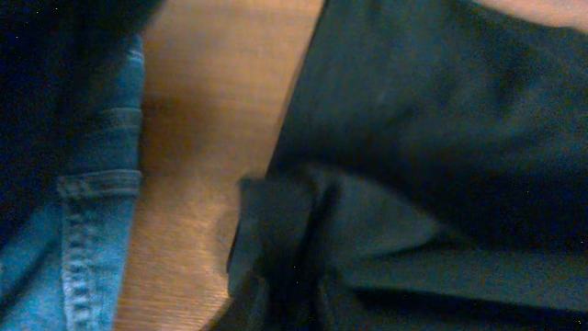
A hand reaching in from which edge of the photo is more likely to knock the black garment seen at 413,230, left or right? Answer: Right
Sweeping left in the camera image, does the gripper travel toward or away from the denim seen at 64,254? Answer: Toward
